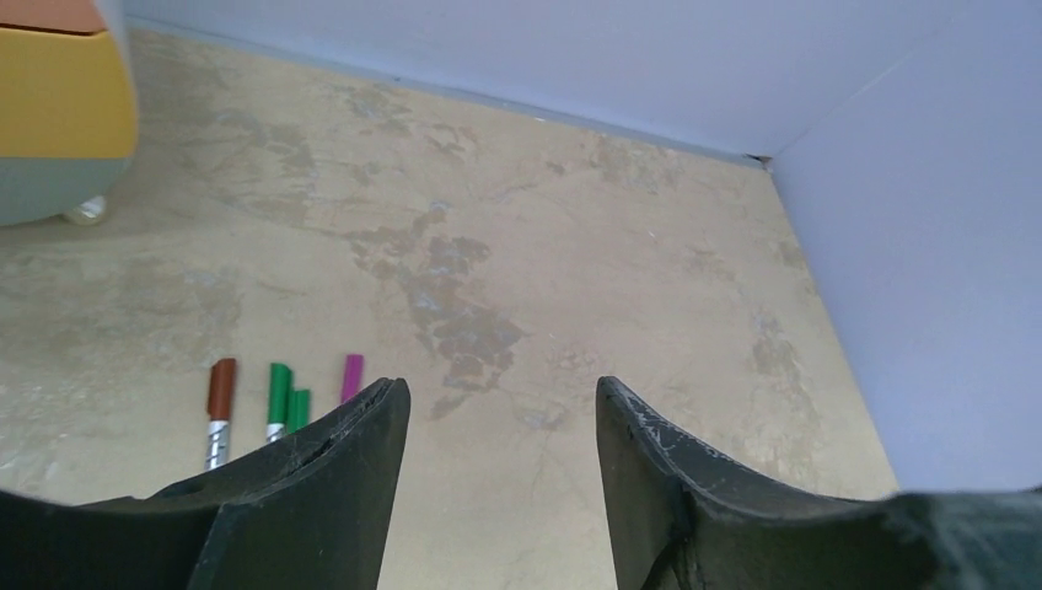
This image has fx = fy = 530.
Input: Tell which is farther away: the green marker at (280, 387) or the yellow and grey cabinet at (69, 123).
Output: green marker
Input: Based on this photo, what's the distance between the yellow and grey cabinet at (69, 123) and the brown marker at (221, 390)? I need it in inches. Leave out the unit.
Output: 6.6
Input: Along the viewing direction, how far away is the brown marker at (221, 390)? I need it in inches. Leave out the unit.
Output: 13.4
